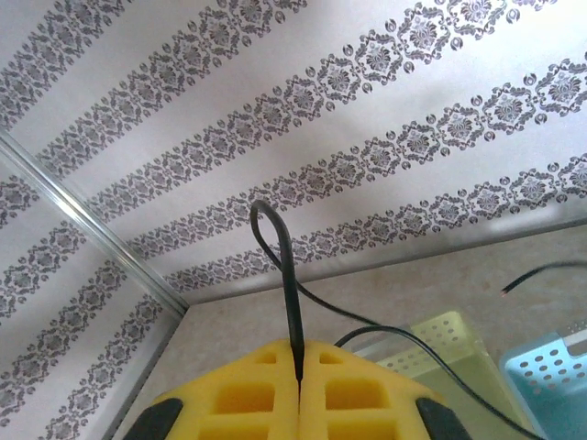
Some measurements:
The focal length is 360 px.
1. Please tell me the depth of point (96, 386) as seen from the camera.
about 80.0 centimeters
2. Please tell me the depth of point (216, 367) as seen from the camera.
about 72.3 centimeters
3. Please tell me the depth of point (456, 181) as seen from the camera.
about 54.2 centimeters
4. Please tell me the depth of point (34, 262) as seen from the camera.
about 75.9 centimeters
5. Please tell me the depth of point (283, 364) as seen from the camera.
about 7.6 centimeters
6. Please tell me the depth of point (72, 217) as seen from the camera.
about 83.4 centimeters
